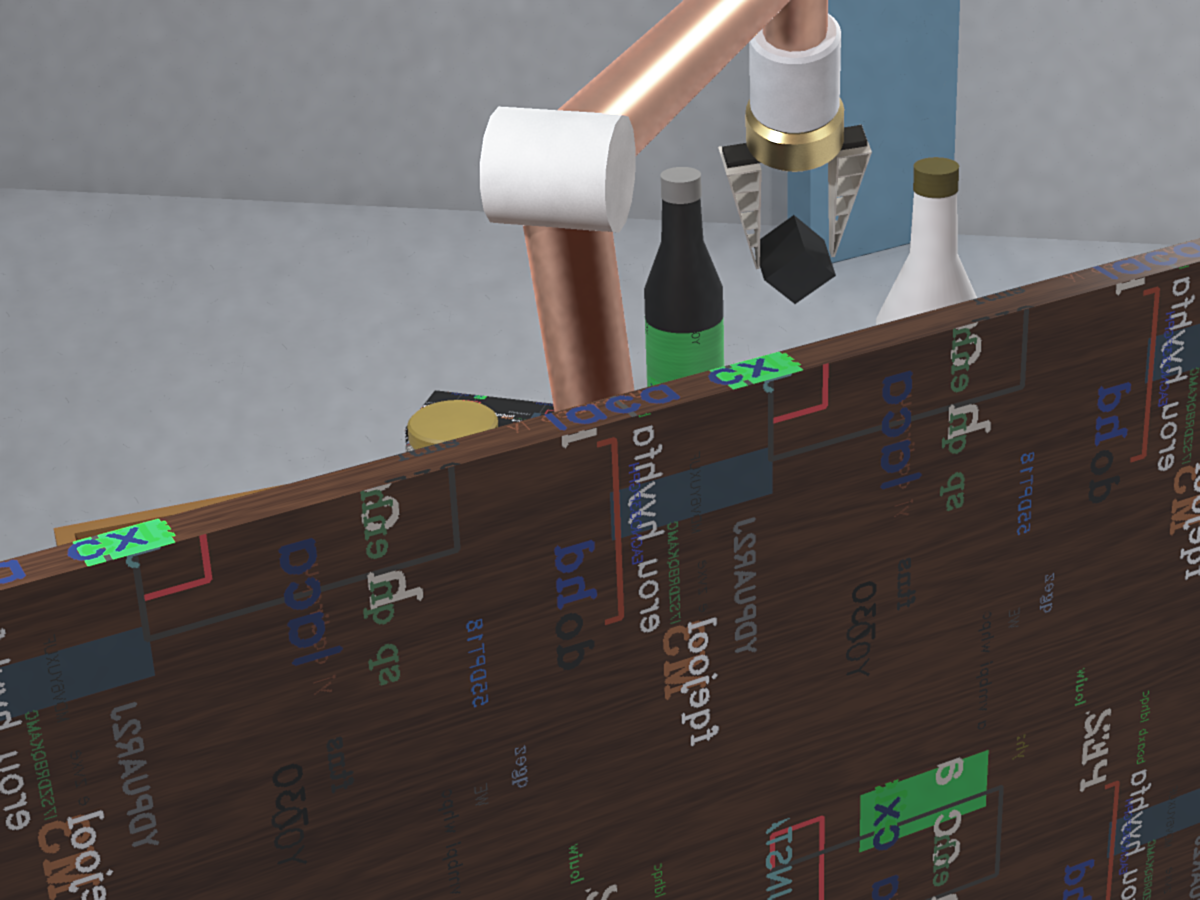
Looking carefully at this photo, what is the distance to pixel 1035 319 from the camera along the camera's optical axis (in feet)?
3.447

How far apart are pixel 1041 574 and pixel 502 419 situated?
736 millimetres

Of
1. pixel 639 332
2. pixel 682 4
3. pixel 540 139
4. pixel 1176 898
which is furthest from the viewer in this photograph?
pixel 639 332

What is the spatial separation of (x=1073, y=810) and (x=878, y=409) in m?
0.285

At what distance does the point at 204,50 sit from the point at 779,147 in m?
2.726

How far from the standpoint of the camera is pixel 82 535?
167.0 cm

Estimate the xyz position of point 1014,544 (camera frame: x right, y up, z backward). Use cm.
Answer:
(18.9, -4.3, -110.3)

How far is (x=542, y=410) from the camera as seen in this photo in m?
1.807

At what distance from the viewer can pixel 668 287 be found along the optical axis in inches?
70.99

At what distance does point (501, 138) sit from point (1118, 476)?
33.2 cm

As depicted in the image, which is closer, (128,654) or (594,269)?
(128,654)

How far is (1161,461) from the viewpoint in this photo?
112.5 centimetres

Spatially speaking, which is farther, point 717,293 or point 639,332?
point 639,332

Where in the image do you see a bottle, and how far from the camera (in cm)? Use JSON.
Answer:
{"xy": [682, 288], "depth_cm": 180.1}

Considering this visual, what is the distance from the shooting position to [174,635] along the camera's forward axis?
917 mm

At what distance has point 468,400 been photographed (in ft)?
5.988

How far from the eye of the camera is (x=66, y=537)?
5.455 feet

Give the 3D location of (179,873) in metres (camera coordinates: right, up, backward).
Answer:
(-0.168, -0.169, -0.965)
